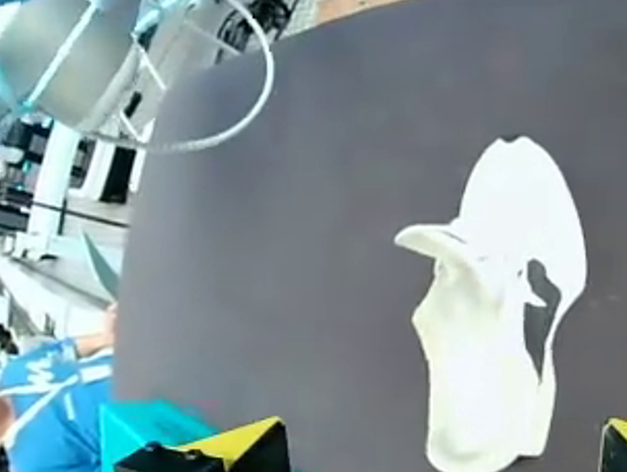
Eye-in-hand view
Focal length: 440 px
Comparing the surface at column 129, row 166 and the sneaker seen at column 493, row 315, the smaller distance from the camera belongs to the sneaker seen at column 493, row 315.
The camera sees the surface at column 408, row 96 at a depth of twenty inches.
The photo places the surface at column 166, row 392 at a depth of twenty-nine inches.
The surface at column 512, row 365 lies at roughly eleven inches from the camera.
